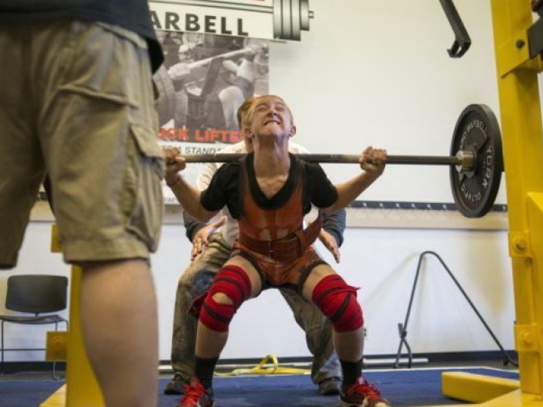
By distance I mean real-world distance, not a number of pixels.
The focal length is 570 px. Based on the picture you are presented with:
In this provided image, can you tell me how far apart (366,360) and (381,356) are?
0.15m

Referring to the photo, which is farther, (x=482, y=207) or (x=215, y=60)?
(x=215, y=60)

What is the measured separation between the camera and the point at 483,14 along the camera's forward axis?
15.0 ft

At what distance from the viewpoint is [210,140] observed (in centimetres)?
393

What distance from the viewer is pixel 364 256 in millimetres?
4112

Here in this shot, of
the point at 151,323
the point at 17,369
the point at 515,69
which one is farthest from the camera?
the point at 17,369

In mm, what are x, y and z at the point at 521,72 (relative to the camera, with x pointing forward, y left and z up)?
(1743, -762, 399)

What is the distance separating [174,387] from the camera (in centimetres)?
210

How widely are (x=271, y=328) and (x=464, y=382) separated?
203cm

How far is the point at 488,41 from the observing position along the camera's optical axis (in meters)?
4.55

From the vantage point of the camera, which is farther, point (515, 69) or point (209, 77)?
point (209, 77)

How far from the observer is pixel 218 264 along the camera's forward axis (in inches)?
89.8

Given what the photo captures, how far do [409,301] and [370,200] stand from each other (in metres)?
0.78

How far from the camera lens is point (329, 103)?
13.9ft

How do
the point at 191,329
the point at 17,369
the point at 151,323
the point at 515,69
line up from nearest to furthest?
the point at 151,323 → the point at 515,69 → the point at 191,329 → the point at 17,369

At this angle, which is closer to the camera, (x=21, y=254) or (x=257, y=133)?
(x=257, y=133)

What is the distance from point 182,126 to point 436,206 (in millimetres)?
1931

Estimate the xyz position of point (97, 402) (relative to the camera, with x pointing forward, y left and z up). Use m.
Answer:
(1.33, 0.41, -0.47)

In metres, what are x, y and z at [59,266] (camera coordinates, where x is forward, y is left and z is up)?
(3.79, 1.42, -0.42)

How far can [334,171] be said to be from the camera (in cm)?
411

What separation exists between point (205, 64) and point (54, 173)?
133 inches

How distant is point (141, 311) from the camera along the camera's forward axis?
28.1 inches

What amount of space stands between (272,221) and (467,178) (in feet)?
2.58
